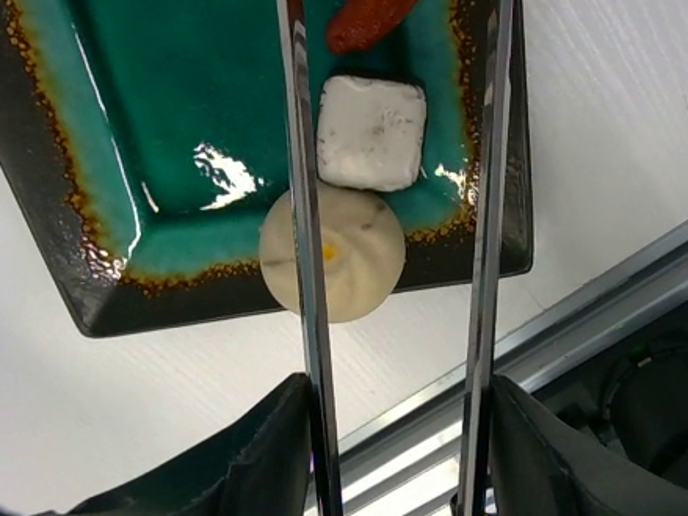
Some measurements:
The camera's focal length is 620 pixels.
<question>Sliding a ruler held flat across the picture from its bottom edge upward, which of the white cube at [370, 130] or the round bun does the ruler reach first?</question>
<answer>the round bun</answer>
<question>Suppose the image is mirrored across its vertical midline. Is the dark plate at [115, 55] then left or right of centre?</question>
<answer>right</answer>
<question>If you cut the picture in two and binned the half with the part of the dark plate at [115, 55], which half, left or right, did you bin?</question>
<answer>left</answer>
